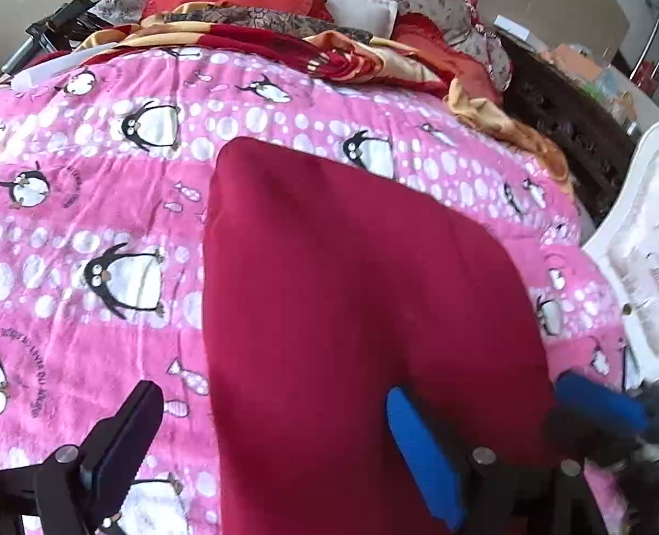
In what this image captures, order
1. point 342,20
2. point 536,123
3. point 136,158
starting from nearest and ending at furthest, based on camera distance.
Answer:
point 136,158 < point 342,20 < point 536,123

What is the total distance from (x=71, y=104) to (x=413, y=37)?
89.3 centimetres

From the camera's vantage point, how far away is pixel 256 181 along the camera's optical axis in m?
0.173

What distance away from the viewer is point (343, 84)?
36.3cm

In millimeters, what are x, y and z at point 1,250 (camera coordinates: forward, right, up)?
(132, -201, 17)

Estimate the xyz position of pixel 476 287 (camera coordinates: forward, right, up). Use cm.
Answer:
(17.6, 8.4, -1.0)

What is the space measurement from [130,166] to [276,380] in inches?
7.96

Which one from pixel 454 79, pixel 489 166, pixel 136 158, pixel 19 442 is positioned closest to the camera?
pixel 19 442

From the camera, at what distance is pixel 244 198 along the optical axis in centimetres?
16.6

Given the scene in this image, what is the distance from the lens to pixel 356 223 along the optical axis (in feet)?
0.591

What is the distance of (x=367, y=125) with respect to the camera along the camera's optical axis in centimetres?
29.8

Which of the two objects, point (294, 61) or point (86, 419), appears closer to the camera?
point (86, 419)

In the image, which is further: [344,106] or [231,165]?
[344,106]

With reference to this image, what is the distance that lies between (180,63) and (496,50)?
114.5 cm

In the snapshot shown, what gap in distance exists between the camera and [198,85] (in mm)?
259

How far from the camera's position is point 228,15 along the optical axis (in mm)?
343

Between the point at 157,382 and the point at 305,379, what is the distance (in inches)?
3.47

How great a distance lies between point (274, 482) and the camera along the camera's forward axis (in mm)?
97

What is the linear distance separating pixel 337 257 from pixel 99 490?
132mm

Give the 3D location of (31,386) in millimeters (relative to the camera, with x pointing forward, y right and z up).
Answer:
(112, -152, -59)

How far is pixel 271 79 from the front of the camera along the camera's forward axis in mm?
297

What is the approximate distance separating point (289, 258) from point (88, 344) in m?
0.119

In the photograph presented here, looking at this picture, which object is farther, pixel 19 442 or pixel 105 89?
pixel 105 89
